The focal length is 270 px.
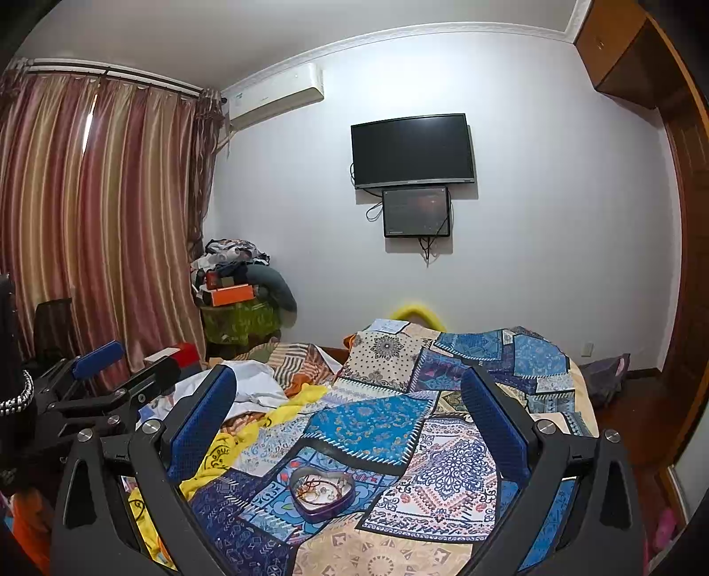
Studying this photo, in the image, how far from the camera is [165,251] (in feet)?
5.443

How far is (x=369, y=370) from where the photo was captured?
2.717 ft

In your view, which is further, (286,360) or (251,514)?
(286,360)

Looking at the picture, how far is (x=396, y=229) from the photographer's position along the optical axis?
156.7 centimetres

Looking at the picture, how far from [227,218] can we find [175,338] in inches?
43.56

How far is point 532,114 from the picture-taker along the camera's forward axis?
3.681 feet

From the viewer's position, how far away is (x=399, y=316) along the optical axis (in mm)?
1708

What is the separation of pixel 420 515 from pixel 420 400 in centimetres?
38.2

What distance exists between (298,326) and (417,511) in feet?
6.097

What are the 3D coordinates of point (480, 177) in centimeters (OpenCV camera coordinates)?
(79.4, -68.0, 137.2)

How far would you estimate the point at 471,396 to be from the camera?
10.9cm

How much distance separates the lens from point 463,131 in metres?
1.283

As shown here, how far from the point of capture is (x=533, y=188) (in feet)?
4.094

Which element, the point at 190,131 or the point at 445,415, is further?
the point at 190,131

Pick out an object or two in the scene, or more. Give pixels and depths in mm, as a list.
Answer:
- patchwork bedspread (377, 426): 512 mm
- purple heart-shaped tin (322, 492): 330 mm

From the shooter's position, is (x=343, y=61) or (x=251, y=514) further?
(x=343, y=61)

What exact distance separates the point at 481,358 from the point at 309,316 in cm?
137.6

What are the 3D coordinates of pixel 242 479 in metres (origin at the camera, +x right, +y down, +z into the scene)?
(-0.193, 0.350, 0.402)
